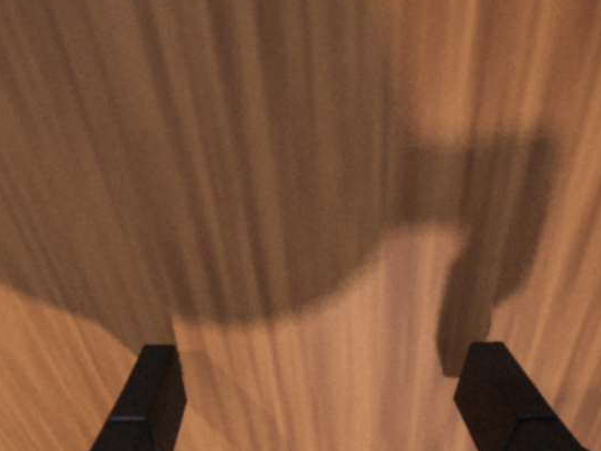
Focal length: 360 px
The surface at (304,442) appears at a camera distance of 5 in.
distance from the surface at (471,82) to the surface at (452,338) is roughly 3 in
The surface at (31,94) lies at a distance from the surface at (304,442) of about 5 in.
By my estimate, the surface at (247,245) is 4 in from the camera.
